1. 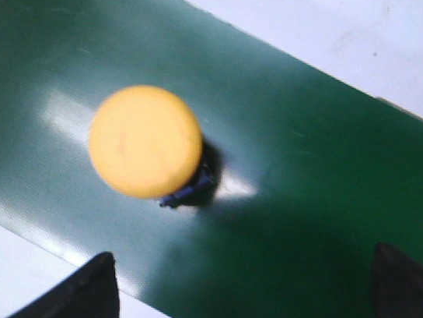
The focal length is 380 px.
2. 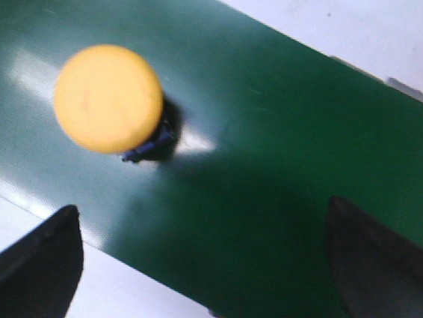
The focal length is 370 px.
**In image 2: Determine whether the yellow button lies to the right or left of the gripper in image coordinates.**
left

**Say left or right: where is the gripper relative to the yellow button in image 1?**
right

